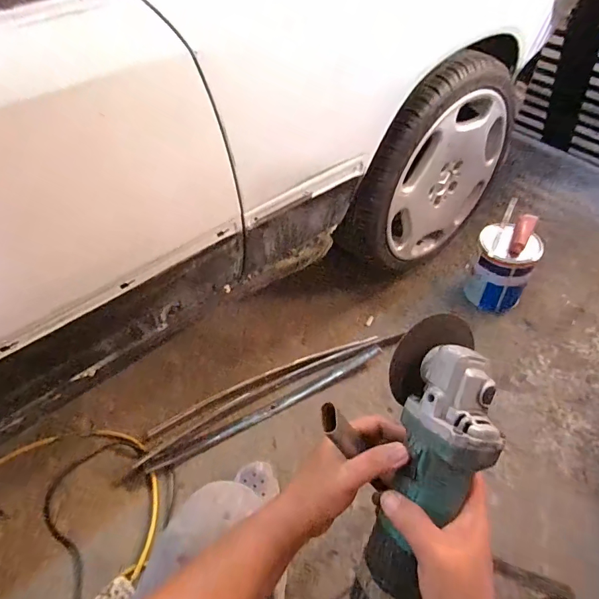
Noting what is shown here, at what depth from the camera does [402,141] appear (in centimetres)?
93.5

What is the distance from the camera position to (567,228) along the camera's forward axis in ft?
4.837

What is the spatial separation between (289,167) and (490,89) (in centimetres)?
60.0

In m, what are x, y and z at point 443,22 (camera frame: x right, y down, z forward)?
(0.298, -0.573, 0.824)

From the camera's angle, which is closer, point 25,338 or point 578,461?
point 25,338

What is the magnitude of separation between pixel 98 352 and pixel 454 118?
0.962 meters

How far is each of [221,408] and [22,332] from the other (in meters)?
0.548

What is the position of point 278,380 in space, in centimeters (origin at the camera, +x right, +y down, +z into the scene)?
(-5.8, 22.7, 111.3)

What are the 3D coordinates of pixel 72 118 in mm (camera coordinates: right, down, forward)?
(-304, -242, 533)

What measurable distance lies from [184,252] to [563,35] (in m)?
1.500

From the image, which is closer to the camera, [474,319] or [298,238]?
[298,238]

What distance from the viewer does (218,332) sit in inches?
48.30

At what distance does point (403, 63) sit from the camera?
0.796m

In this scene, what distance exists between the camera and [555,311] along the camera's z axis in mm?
1215

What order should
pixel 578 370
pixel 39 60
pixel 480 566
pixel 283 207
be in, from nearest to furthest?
1. pixel 480 566
2. pixel 39 60
3. pixel 283 207
4. pixel 578 370

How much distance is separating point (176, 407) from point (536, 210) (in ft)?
4.571

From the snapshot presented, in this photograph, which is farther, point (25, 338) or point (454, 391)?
point (25, 338)

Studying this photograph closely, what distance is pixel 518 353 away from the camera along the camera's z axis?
1.147 metres

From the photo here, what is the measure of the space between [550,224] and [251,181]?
1281mm

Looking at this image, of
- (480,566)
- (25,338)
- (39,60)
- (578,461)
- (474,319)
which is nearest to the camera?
(480,566)

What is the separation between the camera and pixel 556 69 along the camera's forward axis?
4.667 ft

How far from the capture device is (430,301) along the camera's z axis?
1.311 meters

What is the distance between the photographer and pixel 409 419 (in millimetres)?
347
